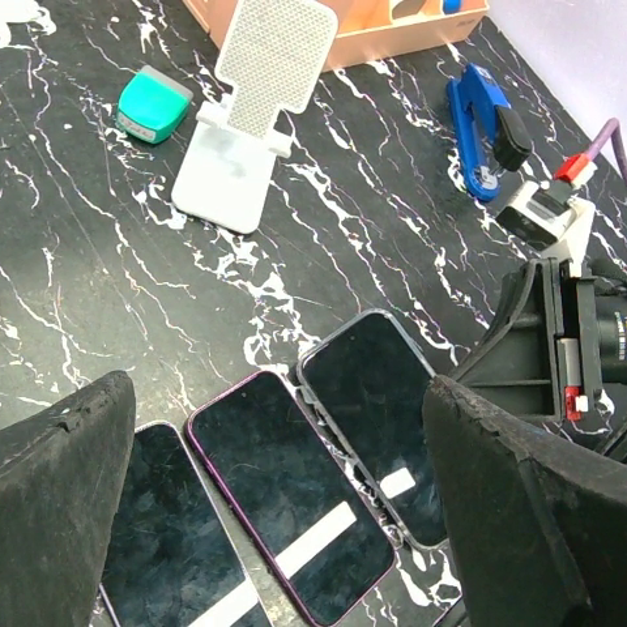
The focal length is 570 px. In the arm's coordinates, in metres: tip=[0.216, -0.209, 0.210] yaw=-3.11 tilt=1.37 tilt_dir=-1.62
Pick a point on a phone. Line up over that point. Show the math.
Phone: at (286, 489)
Going straight down, the gripper lands at: (148, 499)
Error right in the image ≈ 0.082 m
Error up in the image ≈ 0.011 m
Image right, in the arm's axes = (cos(yaw), sin(yaw)) = (cos(-3.11), sin(-3.11)) = (-1.000, -0.032)
Image up, in the arm's axes = (-sin(yaw), cos(yaw)) = (0.032, -1.000)
Move = error right * image right + error up * image up = 0.082 * (-1.000, -0.032) + 0.011 * (0.032, -1.000) = (-0.082, -0.014) m
Target = tip + move = (0.216, -0.209) + (-0.082, -0.014) = (0.134, -0.223) m
Length of the move = sqrt((-0.082)^2 + (-0.014)^2) = 0.083 m
Lined up to begin with (within 0.02 m)? 0.083 >= 0.02, so no
